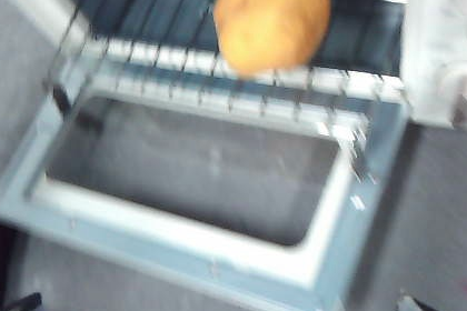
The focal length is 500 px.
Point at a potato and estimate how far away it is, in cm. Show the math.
Pixel: (274, 6)
Opposite edges: (212, 10), (330, 10)
Span in pixels = 330 - 212 = 118 px
True span ≈ 6.9 cm
Distance from the camera = focal length · true span / span in pixels = 500 · 6.9 / 118 = 29.2 cm
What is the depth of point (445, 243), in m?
0.339
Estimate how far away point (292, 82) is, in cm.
36.5
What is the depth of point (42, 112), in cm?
44.5
